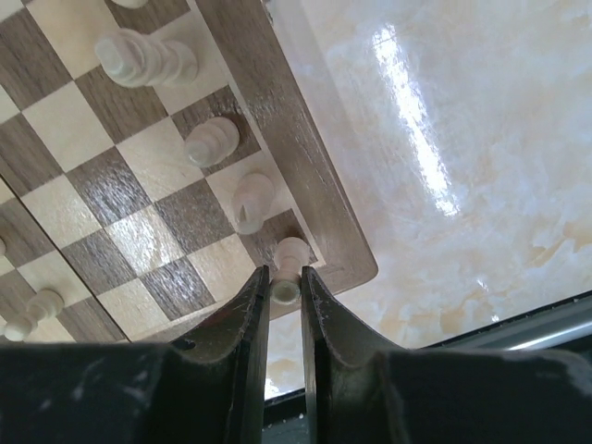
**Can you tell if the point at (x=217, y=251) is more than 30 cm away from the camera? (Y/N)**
N

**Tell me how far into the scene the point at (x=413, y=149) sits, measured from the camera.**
18.5 cm

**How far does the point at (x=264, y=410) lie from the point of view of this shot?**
25.8 cm

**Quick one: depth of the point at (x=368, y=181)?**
19.2 cm

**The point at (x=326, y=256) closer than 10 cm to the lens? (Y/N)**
N

